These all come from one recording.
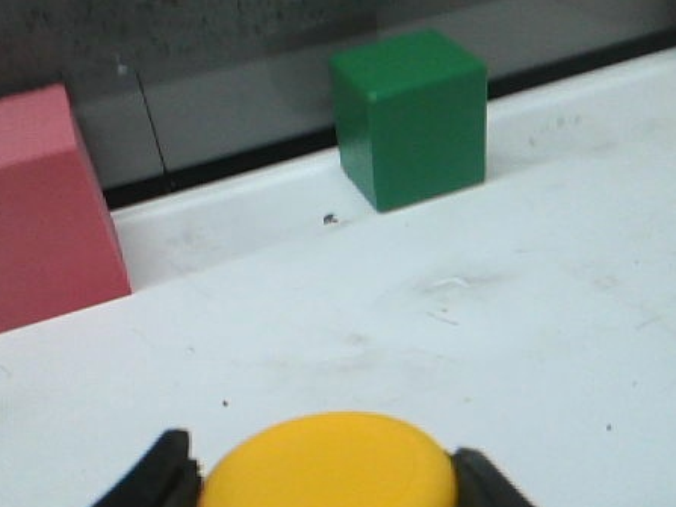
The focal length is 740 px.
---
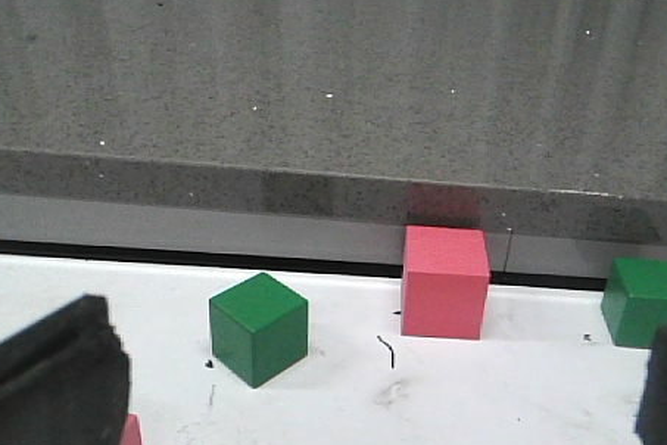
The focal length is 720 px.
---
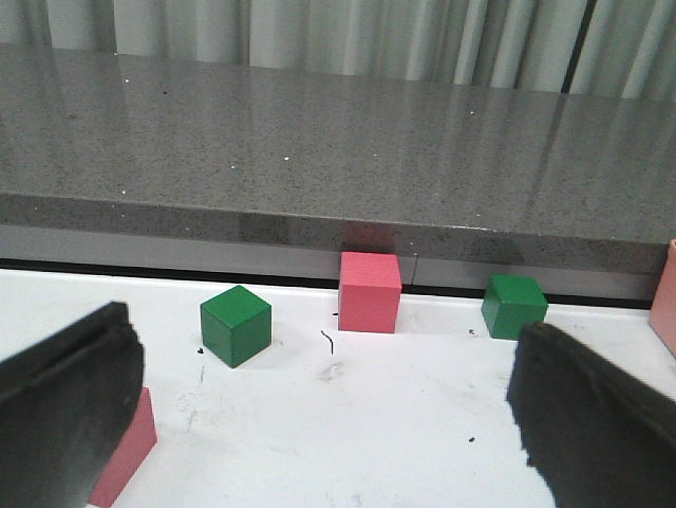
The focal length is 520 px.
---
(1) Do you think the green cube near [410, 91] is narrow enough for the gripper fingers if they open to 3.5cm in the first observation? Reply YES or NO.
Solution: NO.
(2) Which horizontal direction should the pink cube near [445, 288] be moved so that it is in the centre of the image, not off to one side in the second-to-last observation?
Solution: left
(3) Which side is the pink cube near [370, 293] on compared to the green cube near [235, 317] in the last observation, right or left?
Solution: right
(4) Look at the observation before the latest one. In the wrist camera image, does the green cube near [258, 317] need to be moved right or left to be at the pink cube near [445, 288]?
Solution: right
